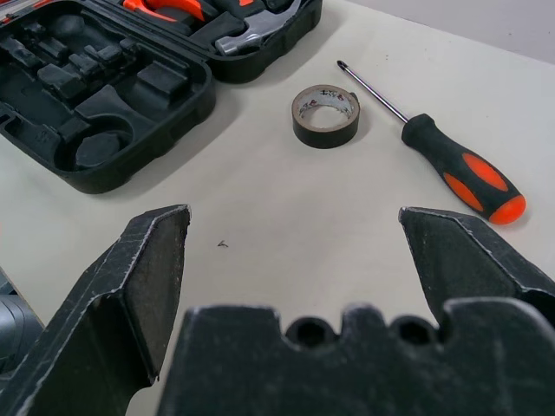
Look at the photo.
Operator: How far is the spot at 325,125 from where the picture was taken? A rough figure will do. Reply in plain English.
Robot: Close to 10in.
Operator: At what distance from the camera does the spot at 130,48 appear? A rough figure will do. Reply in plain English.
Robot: I'd estimate 12in.
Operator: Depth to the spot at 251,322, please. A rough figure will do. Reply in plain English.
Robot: The depth is 2in.
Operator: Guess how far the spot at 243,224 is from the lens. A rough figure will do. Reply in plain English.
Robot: The camera is 9in from the spot at 243,224.
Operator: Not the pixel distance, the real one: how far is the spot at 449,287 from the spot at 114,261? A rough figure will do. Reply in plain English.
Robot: Best guess: 3in.
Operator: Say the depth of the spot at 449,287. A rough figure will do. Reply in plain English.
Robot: It's 3in away.
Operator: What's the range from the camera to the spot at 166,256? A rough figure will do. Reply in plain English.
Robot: That's 3in.
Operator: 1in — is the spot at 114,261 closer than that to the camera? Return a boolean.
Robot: False
